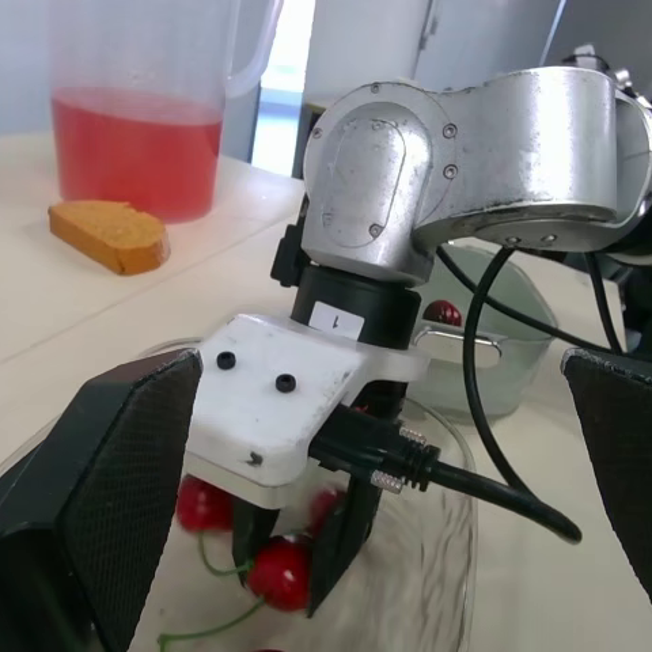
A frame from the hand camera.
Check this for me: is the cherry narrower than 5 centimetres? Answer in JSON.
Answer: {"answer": true}
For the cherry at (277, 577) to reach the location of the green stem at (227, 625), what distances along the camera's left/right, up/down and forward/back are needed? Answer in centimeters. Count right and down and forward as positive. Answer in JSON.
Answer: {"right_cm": -2.0, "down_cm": 1.7, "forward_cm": -0.5}
